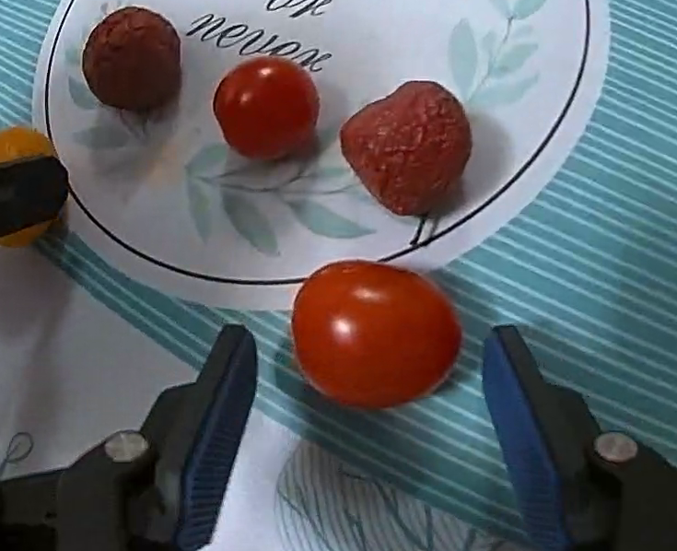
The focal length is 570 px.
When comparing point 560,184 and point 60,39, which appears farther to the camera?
point 60,39

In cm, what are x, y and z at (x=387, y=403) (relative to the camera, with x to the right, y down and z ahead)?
(1.0, 2.7, 11.7)

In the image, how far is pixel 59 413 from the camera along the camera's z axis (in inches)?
5.80

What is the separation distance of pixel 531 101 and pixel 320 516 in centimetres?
12.0

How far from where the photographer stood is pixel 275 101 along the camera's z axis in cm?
13.4

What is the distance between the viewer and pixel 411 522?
0.124m

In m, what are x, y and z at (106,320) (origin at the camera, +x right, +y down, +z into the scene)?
(-0.066, 0.014, 0.151)

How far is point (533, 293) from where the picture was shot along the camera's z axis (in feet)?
0.428

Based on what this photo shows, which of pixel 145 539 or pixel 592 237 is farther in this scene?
pixel 592 237

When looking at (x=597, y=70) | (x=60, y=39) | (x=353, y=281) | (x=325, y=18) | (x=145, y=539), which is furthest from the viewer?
(x=60, y=39)

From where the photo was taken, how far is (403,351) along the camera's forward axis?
112 millimetres

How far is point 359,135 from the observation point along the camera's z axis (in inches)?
4.92

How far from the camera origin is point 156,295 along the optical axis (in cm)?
15.0

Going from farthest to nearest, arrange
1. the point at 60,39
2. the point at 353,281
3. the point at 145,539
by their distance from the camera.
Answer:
the point at 60,39
the point at 353,281
the point at 145,539

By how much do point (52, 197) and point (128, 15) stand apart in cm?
5.7

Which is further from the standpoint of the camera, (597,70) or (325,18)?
(325,18)

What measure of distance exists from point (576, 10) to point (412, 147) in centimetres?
7.9

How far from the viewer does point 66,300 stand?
155mm

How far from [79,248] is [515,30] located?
0.477 feet

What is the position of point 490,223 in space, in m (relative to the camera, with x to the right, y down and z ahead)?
(0.038, -0.012, 0.136)

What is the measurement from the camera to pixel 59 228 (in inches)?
6.36

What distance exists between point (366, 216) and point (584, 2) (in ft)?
0.312

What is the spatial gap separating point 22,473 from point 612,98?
0.204m
